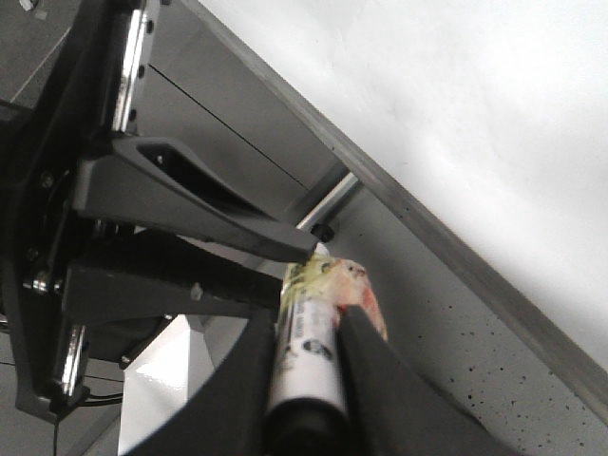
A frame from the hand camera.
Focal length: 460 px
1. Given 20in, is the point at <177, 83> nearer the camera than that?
No
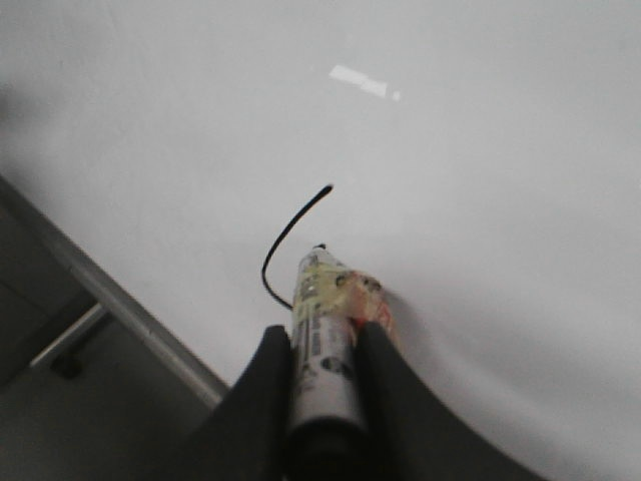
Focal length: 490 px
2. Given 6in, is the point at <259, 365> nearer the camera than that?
Yes
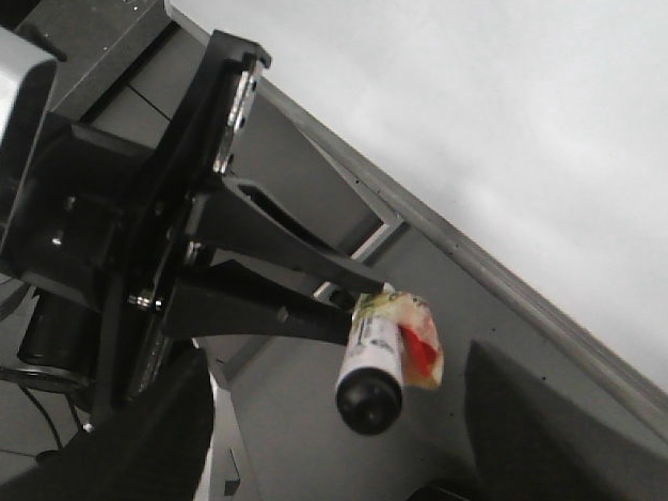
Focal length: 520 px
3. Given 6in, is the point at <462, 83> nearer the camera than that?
No
